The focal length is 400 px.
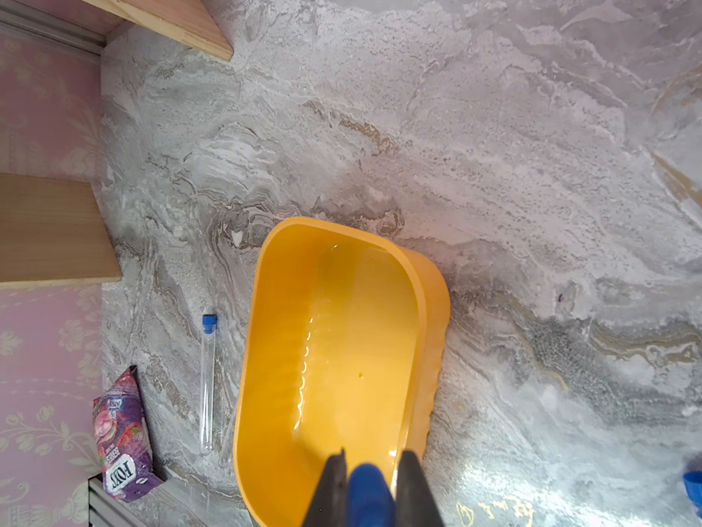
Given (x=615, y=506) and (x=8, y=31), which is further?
(x=8, y=31)

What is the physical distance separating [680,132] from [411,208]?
17.5 cm

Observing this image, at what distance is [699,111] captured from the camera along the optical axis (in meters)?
0.207

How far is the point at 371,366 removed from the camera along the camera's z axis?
1.127ft

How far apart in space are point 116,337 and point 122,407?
0.121 m

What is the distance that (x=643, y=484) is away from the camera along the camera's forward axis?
0.751ft

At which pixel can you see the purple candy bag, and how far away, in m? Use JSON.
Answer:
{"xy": [123, 442], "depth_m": 0.585}

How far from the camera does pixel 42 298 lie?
2.236 ft

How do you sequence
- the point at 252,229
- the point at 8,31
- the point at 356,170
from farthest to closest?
the point at 8,31
the point at 252,229
the point at 356,170

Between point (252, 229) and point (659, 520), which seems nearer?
point (659, 520)

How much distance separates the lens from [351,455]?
1.183 ft

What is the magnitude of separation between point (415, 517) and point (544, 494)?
0.798 feet

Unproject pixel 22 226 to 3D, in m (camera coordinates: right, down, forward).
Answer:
(-0.480, -0.051, 0.599)

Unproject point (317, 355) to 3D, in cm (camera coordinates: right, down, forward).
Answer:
(-3.0, 8.0, 38.1)

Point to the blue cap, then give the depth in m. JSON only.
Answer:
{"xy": [369, 495], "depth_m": 0.095}

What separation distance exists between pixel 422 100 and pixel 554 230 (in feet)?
0.455

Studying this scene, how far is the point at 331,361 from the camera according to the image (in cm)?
37.2

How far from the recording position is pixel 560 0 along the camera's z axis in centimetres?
24.8

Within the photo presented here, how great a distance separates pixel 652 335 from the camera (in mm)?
224
